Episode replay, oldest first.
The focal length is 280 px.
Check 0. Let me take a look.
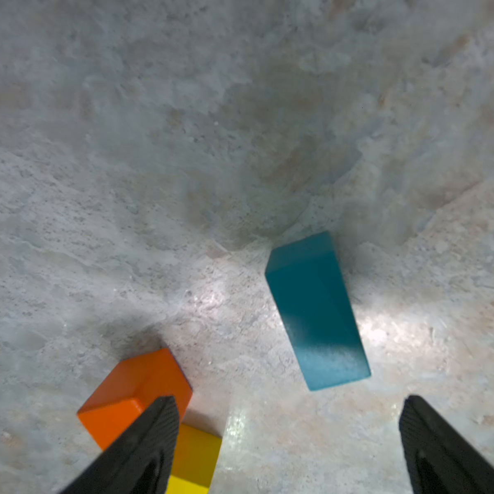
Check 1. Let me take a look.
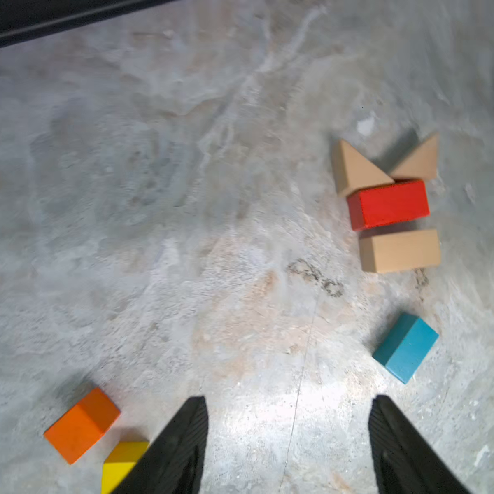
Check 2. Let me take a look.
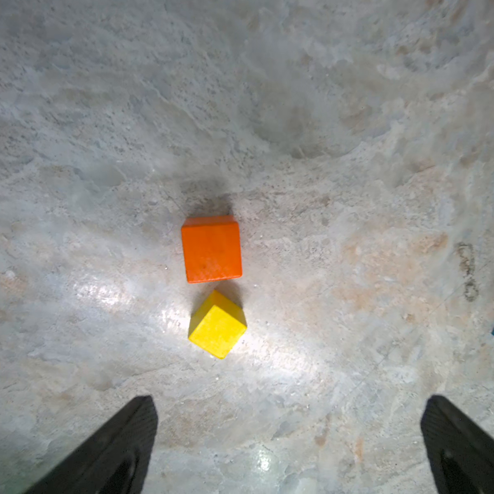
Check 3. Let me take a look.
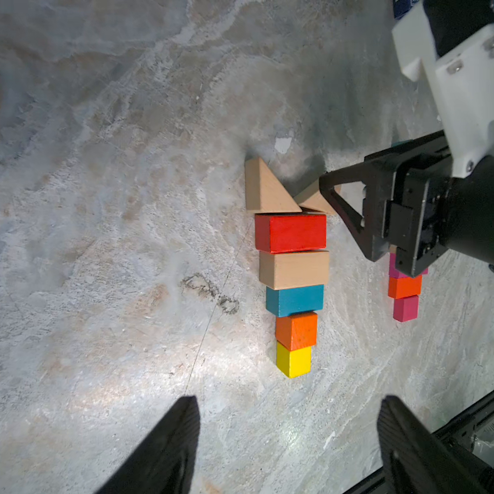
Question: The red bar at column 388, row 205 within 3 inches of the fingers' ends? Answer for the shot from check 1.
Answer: no

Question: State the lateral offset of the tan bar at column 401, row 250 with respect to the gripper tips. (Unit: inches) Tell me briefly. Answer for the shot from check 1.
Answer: It's 3.8 inches to the right.

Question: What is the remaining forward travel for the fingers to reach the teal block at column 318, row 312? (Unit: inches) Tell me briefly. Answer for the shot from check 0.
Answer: 0.5 inches forward.

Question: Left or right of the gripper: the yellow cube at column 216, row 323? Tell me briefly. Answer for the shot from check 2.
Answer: Should be left.

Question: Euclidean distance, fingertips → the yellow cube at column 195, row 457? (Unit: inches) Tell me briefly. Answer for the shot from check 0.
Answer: I estimate 3.0 inches.

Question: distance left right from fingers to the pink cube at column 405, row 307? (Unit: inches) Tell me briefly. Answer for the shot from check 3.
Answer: That's 6.0 inches to the right.

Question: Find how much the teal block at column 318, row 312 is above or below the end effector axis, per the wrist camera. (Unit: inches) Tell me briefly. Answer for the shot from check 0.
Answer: Jog 1.1 inches up.

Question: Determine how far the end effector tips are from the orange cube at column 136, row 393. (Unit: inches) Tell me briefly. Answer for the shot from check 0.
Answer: Looks like 2.4 inches.

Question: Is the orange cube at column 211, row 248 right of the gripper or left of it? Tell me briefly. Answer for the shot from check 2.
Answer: For the orange cube at column 211, row 248, it's left.

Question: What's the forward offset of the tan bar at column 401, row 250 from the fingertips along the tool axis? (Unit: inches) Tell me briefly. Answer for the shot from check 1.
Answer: 5.7 inches more.

